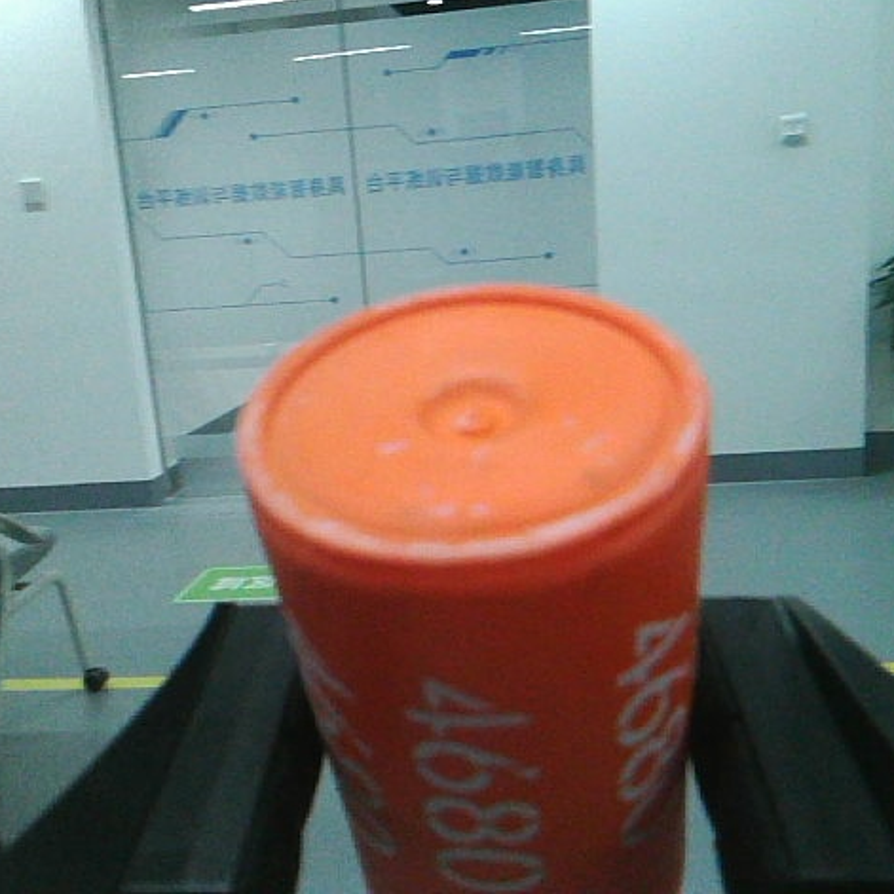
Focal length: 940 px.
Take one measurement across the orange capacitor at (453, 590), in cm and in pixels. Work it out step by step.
Real size ≈ 3.8 cm
Edge pixels: (279, 590), (699, 590)
Apparent size = 699 - 279 = 420 px
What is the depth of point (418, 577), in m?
0.075
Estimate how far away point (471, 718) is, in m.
0.082
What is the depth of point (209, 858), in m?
0.076
